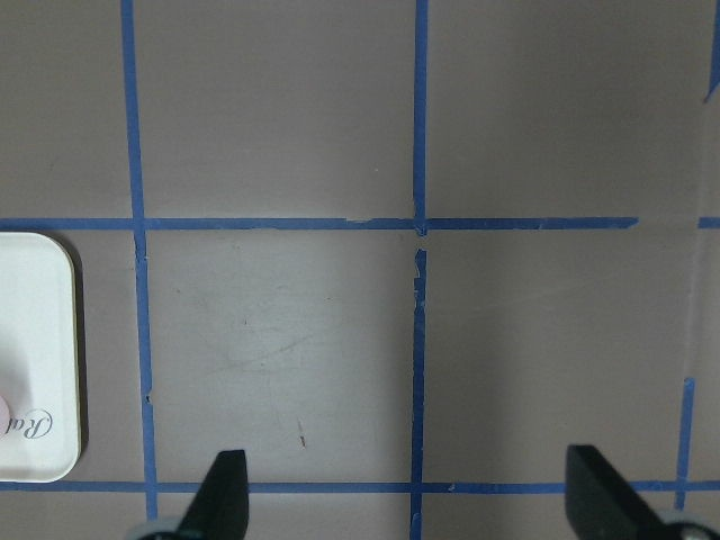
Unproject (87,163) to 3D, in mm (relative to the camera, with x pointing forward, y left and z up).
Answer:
(441, 234, 92)

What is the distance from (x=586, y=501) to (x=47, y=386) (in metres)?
0.475

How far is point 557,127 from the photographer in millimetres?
437

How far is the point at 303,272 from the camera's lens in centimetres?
45.3

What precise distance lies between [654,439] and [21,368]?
570 millimetres

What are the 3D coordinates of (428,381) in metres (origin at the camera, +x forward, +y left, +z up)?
(0.465, -0.058, -0.098)

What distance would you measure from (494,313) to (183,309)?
272mm

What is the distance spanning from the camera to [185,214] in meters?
0.447

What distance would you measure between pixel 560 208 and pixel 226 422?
0.349 metres

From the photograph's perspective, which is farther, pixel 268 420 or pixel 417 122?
pixel 268 420

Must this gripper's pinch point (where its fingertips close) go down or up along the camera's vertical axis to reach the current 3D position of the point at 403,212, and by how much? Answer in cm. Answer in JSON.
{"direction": "up", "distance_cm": 10.9}

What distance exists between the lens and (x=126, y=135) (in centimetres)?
43.8

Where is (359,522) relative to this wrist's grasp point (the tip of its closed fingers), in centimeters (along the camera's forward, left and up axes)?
(32.2, 1.6, -17.4)

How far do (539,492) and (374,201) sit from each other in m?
0.305

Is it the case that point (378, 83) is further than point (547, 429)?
No

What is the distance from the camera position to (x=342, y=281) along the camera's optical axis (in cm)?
45.4

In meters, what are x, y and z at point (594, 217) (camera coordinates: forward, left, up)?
(0.447, -0.198, 0.047)

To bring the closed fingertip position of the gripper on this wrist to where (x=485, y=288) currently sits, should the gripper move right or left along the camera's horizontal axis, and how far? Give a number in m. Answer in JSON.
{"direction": "right", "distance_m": 0.094}

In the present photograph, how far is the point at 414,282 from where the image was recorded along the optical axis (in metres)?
0.454

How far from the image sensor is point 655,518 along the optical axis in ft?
0.367

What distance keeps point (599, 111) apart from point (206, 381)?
1.345ft

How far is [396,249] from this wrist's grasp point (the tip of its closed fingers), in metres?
0.301

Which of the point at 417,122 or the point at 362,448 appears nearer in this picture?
the point at 417,122

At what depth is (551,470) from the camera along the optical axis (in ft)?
1.562

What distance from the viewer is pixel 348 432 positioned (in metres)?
0.471
